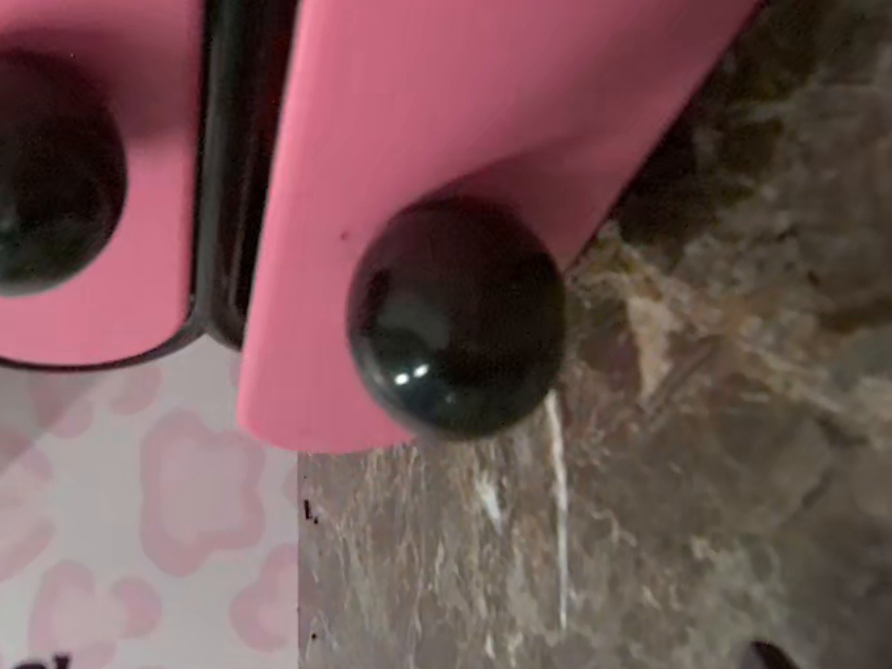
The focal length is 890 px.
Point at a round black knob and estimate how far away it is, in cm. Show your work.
Pixel: (453, 321)
Edges: (348, 318), (564, 318)
Size in pixels = 564 − 348 = 216 px
Physical size ≈ 2.8 cm
Depth = focal length × physical size ÷ size in pixels = 890 × 2.8 ÷ 216 = 11.5 cm
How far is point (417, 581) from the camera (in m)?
0.26
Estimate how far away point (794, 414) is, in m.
0.11
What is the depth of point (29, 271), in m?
0.12
